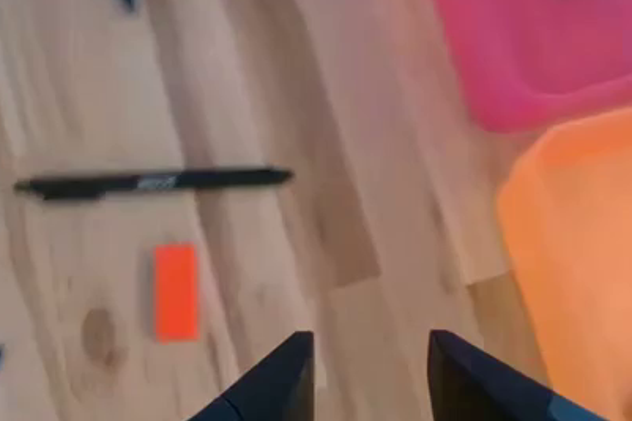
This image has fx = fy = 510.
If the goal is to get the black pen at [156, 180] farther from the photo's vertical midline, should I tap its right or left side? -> Right.
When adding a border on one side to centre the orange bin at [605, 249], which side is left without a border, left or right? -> Left.
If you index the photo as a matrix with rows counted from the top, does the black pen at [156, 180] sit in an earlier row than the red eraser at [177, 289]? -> Yes.
